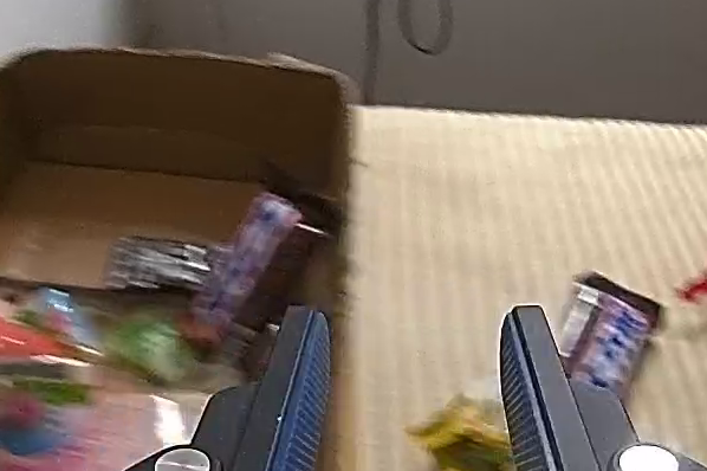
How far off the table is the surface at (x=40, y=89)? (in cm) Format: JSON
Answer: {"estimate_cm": 4.4}
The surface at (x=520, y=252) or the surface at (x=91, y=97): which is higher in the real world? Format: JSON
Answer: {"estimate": "surface at (x=91, y=97)"}
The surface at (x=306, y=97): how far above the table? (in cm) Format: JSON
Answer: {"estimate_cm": 5.1}
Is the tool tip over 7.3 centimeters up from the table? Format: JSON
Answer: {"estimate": true}
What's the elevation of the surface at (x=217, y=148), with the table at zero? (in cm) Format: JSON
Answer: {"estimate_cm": 1.8}
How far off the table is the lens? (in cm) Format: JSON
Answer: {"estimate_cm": 22.7}
